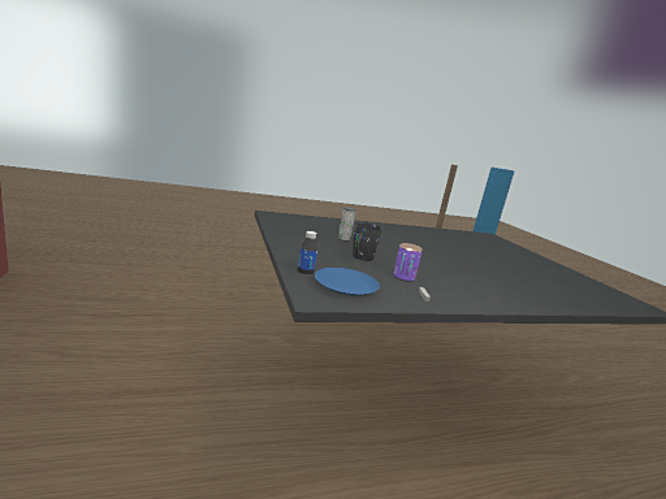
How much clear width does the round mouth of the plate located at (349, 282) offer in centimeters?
18.6 centimetres.
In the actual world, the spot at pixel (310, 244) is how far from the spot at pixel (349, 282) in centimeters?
16.1 centimetres.
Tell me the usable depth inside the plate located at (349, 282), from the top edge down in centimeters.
1.4 centimetres.
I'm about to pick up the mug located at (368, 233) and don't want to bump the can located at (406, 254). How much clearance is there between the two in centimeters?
11.1 centimetres.
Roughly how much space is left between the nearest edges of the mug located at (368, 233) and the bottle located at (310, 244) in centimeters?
19.5 centimetres.
